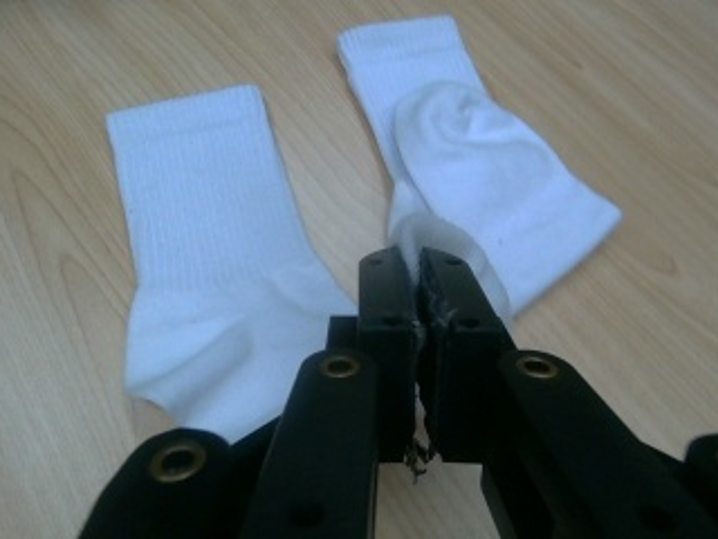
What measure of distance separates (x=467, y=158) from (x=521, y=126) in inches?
1.60

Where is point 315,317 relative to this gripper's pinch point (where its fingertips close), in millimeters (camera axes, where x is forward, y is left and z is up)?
(85, 27, -13)

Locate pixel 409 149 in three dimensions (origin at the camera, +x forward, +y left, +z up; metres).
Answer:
(0.225, -0.023, 0.055)

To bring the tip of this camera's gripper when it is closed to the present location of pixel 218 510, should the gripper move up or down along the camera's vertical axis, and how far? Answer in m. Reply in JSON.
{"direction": "down", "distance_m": 0.020}

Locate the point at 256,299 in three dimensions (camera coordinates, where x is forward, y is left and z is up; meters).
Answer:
(0.197, 0.041, -0.012)

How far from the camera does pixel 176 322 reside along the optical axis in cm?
18.9

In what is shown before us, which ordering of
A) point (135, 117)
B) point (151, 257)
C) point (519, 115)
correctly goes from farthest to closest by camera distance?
point (519, 115) > point (135, 117) > point (151, 257)

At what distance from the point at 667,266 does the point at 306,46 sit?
0.706ft

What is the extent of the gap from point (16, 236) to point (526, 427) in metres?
0.216

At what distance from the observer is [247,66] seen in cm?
25.3

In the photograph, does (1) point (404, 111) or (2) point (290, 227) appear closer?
(2) point (290, 227)

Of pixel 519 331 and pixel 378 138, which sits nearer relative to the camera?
pixel 519 331

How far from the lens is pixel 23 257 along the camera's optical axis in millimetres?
197

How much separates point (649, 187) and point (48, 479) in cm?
29.3

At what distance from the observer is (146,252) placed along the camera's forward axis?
0.657ft

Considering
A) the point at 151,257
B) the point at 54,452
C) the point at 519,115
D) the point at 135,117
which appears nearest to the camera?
the point at 54,452

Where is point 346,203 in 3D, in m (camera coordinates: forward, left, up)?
(0.225, 0.006, 0.030)

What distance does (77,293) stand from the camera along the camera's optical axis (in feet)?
0.634

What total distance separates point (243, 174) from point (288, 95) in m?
0.054

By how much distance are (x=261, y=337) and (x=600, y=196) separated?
0.169 metres

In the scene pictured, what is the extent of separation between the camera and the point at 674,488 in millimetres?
50

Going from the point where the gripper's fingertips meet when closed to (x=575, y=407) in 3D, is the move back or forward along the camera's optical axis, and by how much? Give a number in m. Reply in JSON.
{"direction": "back", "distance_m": 0.050}

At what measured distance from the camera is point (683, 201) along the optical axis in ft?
0.820

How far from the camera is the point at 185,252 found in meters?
0.202

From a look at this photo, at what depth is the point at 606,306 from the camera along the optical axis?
0.717 feet

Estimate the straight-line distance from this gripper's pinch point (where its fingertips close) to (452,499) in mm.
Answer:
105

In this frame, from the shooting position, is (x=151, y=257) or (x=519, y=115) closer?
(x=151, y=257)
